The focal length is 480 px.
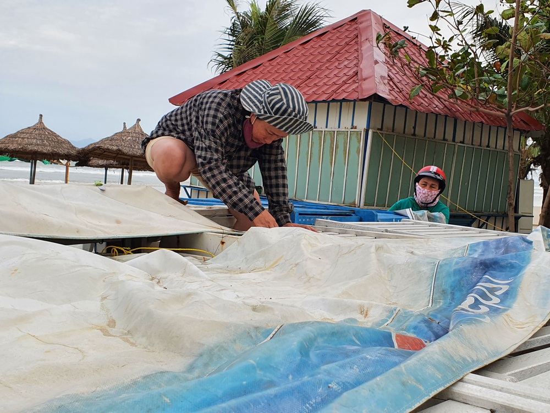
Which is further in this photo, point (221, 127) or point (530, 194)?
point (530, 194)

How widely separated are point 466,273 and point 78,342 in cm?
144

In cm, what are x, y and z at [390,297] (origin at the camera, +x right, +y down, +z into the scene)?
(46, 36, 191)

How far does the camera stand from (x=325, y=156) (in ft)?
23.2

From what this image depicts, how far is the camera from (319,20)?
43.1 feet

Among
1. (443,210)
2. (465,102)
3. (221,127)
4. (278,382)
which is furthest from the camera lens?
(465,102)

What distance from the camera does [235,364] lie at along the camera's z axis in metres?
1.03

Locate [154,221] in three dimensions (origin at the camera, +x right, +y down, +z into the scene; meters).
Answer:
(-0.76, 0.09, 3.07)

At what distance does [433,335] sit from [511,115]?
17.6 feet

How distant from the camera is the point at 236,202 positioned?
315 centimetres

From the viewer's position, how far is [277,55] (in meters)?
8.41

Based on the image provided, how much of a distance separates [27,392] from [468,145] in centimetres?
790

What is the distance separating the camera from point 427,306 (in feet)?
5.83

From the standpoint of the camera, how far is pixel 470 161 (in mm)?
7895

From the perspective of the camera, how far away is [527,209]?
862 centimetres

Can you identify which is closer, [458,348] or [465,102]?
[458,348]

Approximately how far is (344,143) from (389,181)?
0.84m

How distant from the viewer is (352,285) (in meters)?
1.90

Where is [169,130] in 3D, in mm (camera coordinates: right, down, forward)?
(-808, -585, 3705)

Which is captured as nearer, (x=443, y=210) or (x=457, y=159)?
(x=443, y=210)

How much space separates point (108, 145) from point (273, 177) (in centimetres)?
1118

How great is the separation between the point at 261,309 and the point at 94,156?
1426cm

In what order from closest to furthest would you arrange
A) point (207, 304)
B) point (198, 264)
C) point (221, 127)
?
point (207, 304)
point (198, 264)
point (221, 127)
